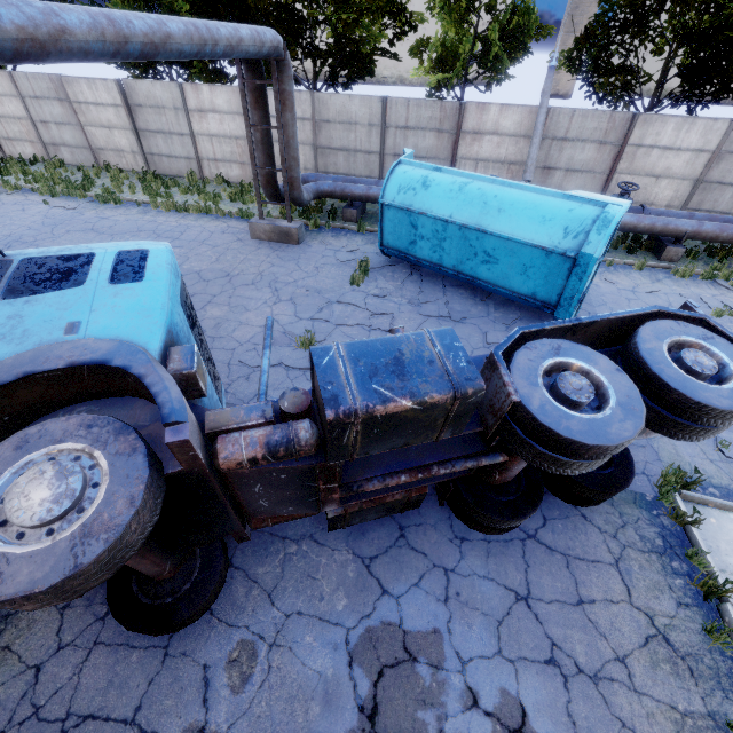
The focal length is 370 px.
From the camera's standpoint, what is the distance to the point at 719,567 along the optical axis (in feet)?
16.1

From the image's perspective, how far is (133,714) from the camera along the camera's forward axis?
12.0ft

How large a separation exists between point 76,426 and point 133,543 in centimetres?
102

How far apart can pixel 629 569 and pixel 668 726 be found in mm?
1545

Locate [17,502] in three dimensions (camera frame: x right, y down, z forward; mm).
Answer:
(-2279, 887, 2395)

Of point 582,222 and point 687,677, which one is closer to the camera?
point 687,677

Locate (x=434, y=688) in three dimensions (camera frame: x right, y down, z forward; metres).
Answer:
(0.72, 3.42, 3.88)

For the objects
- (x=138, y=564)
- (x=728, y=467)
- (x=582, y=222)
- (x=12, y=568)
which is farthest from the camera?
(x=582, y=222)

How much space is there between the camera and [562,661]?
4098 mm

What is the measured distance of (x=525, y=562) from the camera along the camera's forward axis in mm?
4875

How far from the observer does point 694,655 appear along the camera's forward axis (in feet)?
13.7

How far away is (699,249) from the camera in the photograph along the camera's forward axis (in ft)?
40.8

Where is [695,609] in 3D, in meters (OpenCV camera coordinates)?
(4.07, 3.01, 4.53)

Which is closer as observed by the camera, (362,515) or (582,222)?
(362,515)

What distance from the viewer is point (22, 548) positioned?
2268 mm

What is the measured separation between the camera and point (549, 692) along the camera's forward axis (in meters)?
3.89

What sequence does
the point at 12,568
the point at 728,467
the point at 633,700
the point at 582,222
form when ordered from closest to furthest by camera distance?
1. the point at 12,568
2. the point at 633,700
3. the point at 728,467
4. the point at 582,222

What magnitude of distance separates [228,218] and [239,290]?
5701mm

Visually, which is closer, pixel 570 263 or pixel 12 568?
pixel 12 568

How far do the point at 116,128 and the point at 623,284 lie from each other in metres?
21.9

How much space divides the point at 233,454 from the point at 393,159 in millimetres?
15211

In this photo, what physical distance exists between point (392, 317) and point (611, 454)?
6380 mm

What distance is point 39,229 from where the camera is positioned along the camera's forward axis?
41.3ft
